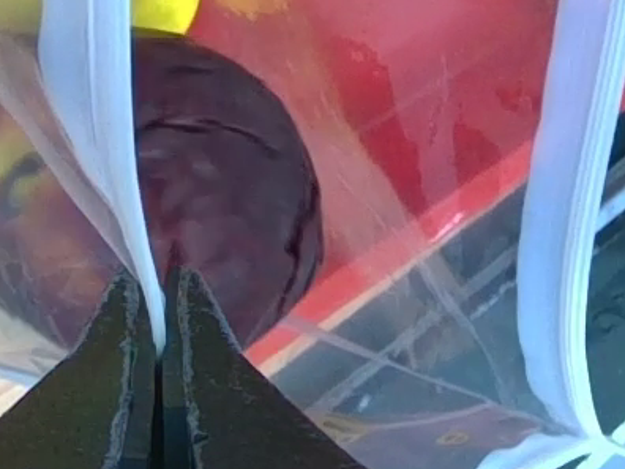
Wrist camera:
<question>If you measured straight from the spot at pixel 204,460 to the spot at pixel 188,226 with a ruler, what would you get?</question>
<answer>8.7 centimetres</answer>
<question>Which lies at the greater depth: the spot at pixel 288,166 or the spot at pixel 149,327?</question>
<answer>the spot at pixel 288,166</answer>
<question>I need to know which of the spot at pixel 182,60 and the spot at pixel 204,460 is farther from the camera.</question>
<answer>the spot at pixel 182,60</answer>
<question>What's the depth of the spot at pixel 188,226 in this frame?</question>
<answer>16.7 centimetres</answer>
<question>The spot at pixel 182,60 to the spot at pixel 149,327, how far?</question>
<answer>6.7 centimetres</answer>
